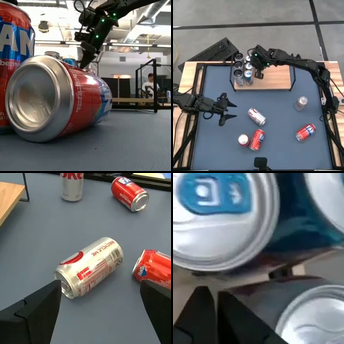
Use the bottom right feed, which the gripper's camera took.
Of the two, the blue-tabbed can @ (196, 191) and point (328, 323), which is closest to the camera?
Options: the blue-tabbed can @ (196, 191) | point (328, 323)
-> the blue-tabbed can @ (196, 191)
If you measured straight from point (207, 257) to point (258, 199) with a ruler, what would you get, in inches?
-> 1 inch
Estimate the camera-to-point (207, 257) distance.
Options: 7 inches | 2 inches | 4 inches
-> 4 inches
